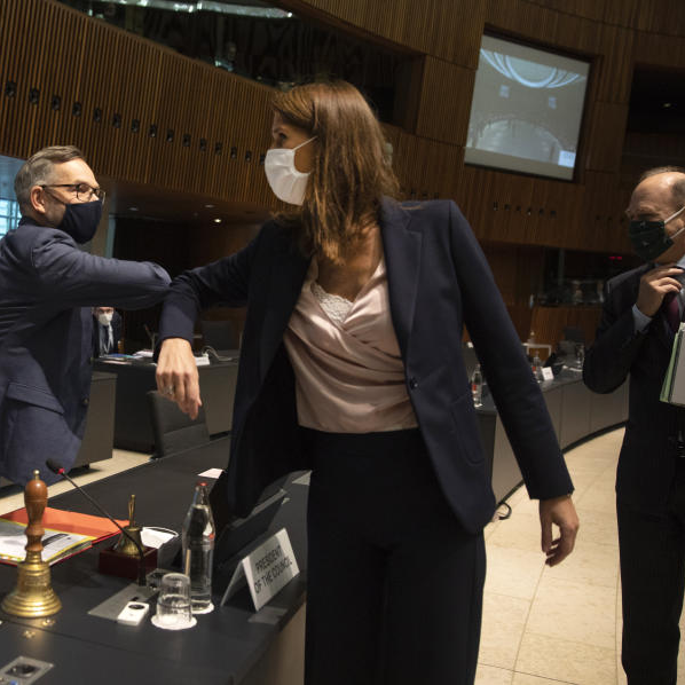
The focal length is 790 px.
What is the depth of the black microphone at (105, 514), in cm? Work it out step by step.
Edges: (50, 460), (145, 584)
Physical size across the line of sight ≈ 31.3 cm
Size in pixels = √((145 - 50)² + (584 - 460)²) = 156 px
Depth = focal length · physical size / size in pixels = 790 · 31.3 / 156 = 158.5 cm
